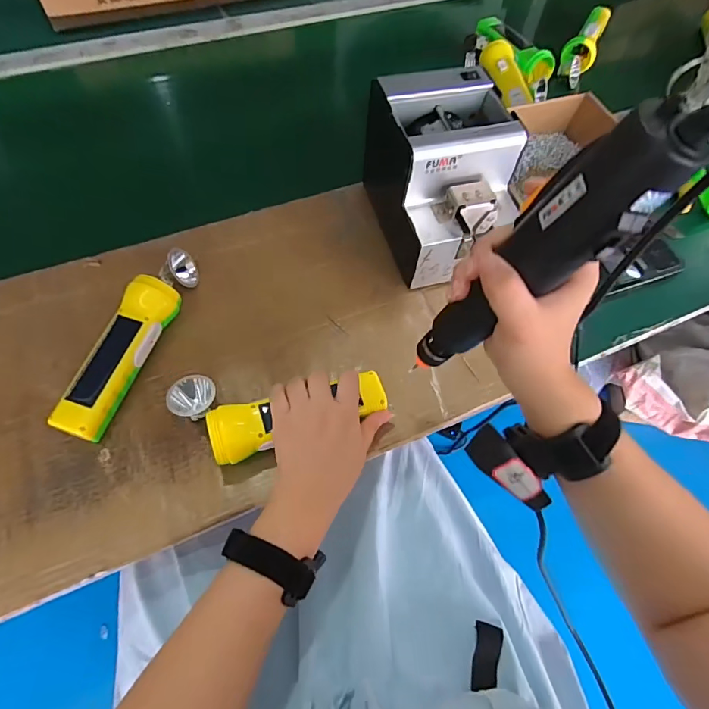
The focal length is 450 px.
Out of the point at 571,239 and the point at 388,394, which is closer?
the point at 571,239

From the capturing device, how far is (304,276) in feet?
1.736

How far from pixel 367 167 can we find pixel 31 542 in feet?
1.709

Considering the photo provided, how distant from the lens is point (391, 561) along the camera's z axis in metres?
0.429

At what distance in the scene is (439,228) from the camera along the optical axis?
47.1 centimetres

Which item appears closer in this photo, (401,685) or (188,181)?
(401,685)

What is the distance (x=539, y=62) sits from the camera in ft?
2.290

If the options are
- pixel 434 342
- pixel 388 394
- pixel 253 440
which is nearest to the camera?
pixel 434 342

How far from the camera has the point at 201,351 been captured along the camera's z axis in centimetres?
47.9

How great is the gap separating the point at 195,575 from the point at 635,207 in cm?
45.2

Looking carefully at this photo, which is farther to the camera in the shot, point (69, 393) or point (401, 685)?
point (69, 393)

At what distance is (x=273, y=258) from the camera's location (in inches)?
21.21

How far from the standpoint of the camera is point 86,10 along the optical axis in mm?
708

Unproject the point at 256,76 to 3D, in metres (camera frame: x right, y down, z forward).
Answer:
(-0.206, -0.585, 0.951)

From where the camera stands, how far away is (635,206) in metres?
0.196

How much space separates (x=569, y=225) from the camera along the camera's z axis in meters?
0.220

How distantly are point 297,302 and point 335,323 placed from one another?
0.173 feet

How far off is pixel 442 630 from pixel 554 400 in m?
0.247

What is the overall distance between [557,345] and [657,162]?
11.9cm

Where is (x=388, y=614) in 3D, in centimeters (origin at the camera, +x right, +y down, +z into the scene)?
(3.1, 23.2, 40.4)

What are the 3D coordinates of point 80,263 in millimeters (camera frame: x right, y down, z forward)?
(-308, -103, 509)

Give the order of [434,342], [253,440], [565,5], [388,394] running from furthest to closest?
[565,5] > [388,394] > [253,440] > [434,342]

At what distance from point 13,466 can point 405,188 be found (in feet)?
1.493
